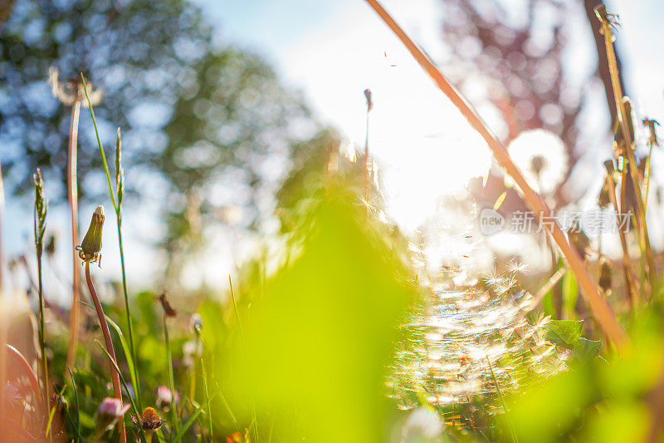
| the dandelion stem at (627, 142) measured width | 0.004 m |
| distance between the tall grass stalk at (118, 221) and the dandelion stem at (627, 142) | 0.246 m |
